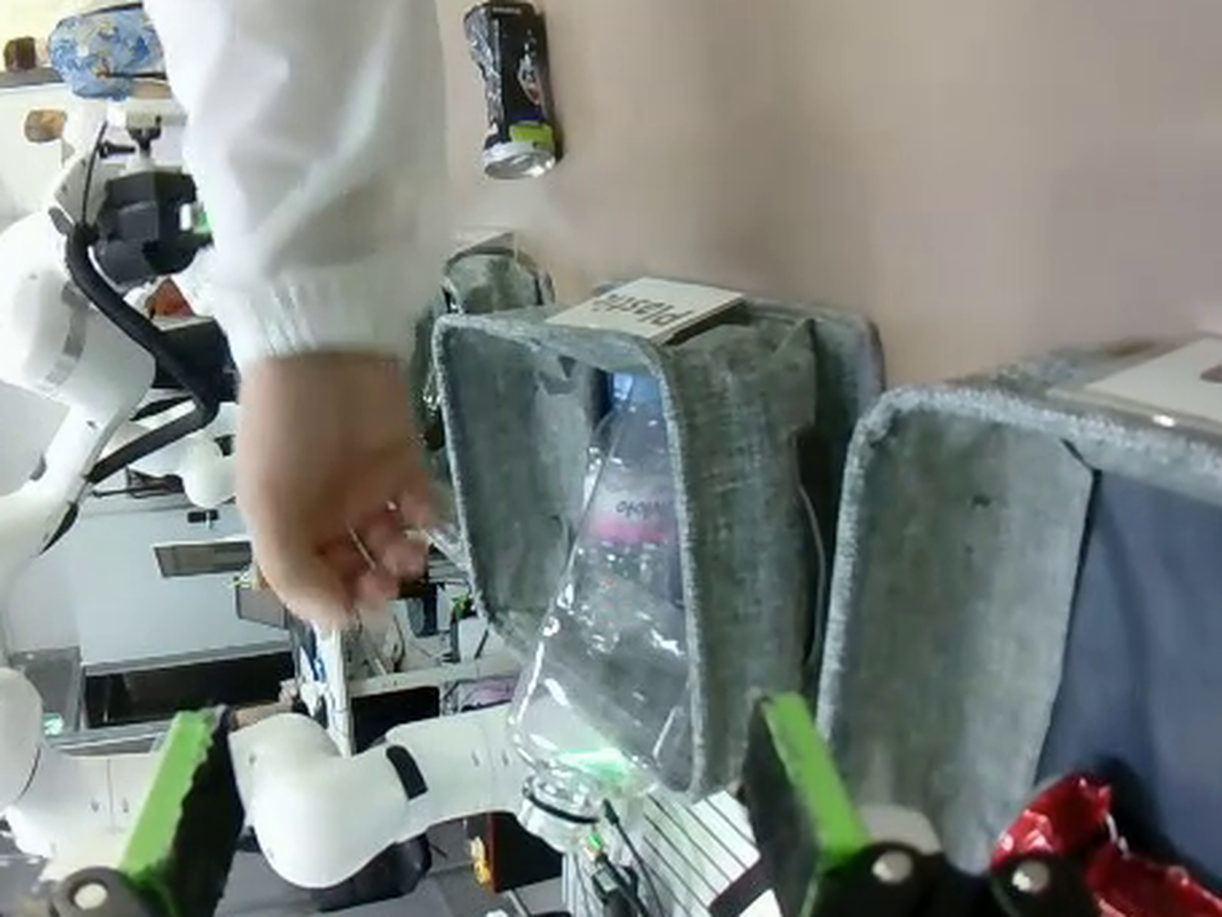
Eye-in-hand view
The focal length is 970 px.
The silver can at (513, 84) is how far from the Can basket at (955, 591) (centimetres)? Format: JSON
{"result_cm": 49.2}
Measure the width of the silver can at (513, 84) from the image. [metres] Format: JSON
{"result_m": 0.048}
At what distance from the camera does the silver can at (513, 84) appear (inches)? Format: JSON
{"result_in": 26.4}
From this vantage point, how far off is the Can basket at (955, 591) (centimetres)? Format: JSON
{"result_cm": 32.0}
